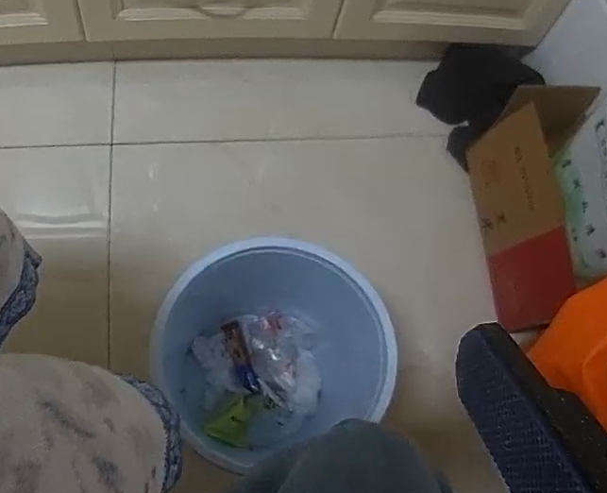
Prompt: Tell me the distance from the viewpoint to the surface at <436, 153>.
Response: 99 centimetres

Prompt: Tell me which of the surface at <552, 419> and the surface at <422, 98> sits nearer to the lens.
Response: the surface at <552, 419>

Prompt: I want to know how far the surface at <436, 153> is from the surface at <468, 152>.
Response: 6 centimetres

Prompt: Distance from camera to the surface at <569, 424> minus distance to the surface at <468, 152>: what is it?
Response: -86 centimetres

